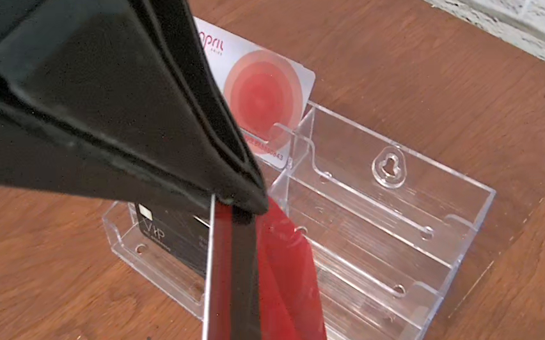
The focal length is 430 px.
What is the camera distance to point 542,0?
1.272 ft

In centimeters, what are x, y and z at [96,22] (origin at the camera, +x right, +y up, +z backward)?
(-2.5, 2.0, -6.3)

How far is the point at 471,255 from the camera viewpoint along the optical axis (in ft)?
0.942

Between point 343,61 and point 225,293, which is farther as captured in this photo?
point 343,61

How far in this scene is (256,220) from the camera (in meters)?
0.121

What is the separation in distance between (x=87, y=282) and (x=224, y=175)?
0.755 ft

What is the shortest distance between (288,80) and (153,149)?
165mm

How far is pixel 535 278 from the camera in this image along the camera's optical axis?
27.4 centimetres

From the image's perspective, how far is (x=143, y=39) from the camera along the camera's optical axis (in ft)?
0.227

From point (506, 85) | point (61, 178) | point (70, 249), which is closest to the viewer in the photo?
point (61, 178)

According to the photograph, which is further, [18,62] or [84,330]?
[84,330]

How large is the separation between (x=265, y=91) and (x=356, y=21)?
0.804ft

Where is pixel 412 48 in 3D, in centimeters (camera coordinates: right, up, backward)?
(14.0, 11.3, -42.2)

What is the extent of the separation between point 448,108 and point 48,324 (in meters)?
0.339

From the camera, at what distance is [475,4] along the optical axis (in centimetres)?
43.7

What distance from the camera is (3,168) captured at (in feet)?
0.257

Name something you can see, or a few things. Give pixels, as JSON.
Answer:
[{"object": "clear acrylic tiered stand", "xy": [371, 264]}]

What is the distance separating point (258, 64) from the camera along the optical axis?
254 mm
